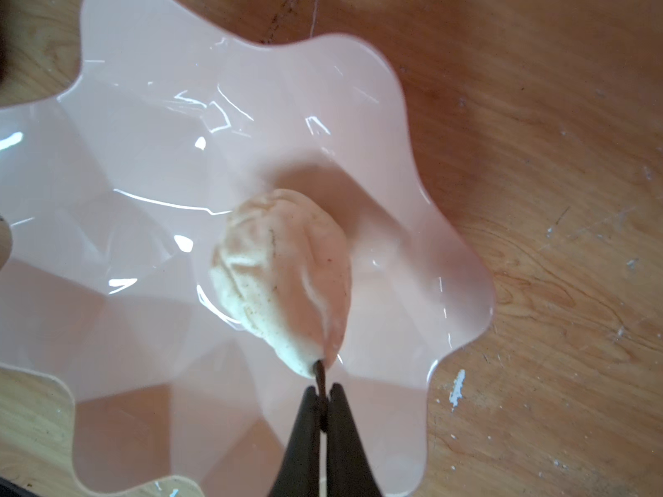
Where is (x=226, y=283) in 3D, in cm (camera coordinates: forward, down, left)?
(12.1, 1.4, 4.6)

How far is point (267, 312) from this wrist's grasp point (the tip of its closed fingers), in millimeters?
35

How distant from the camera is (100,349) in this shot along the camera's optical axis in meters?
0.174

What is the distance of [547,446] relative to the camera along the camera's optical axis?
0.209 m

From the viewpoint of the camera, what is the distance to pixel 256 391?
19.4 cm

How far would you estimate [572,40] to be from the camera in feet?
0.478

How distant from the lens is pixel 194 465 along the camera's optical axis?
0.176m

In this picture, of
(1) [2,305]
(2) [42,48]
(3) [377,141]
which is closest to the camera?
(3) [377,141]

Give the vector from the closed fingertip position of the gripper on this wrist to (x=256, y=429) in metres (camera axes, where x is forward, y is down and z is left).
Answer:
(0.091, 0.064, 0.046)

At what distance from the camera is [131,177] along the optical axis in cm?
15.7

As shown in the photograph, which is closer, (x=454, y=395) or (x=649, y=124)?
(x=649, y=124)

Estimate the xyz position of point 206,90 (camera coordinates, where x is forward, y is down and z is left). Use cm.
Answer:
(12.9, -7.1, 6.0)

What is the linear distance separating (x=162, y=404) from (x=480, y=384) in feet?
0.713

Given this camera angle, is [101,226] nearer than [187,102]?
No

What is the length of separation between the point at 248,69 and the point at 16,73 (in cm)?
18.2

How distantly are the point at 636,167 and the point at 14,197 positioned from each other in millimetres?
331

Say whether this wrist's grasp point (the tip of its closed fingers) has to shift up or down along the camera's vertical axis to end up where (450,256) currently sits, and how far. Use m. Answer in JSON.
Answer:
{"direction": "up", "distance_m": 0.044}

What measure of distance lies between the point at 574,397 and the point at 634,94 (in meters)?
0.178

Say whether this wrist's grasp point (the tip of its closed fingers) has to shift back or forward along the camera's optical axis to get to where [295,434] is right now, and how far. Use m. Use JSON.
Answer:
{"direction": "back", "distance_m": 0.022}

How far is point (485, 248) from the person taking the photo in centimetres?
17.7

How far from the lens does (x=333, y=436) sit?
71mm

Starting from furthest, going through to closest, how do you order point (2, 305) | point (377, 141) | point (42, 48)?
1. point (42, 48)
2. point (2, 305)
3. point (377, 141)

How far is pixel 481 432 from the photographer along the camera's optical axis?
0.211 meters

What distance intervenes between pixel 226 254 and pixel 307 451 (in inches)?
3.05

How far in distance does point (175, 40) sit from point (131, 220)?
0.349 ft

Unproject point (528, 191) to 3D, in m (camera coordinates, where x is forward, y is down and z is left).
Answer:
(0.166, -0.032, -0.116)

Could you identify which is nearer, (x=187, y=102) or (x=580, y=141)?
(x=187, y=102)
